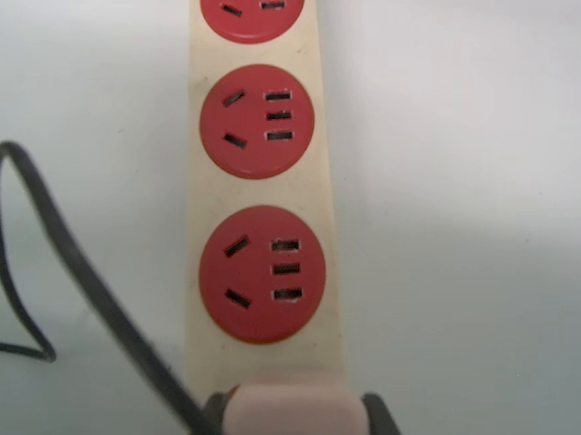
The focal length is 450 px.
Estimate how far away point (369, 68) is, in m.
0.180
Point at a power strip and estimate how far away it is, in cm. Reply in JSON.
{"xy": [265, 328], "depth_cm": 12.5}
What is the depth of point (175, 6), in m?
0.192
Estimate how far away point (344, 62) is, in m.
0.181
